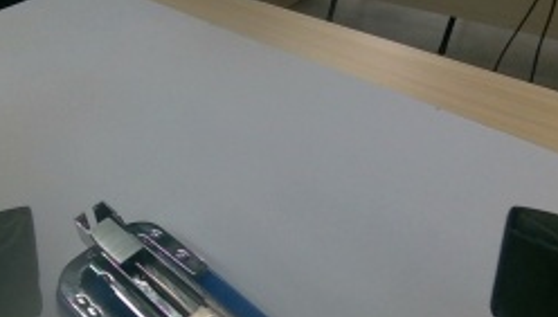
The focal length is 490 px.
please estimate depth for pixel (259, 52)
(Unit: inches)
Roughly 15 inches
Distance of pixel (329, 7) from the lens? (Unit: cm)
Roughly 158 centimeters
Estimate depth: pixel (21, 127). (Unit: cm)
Roughly 31 centimeters
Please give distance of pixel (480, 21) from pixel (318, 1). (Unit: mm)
Roughly 496 millimeters
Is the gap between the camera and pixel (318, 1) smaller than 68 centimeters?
No
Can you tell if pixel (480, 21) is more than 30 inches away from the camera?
Yes
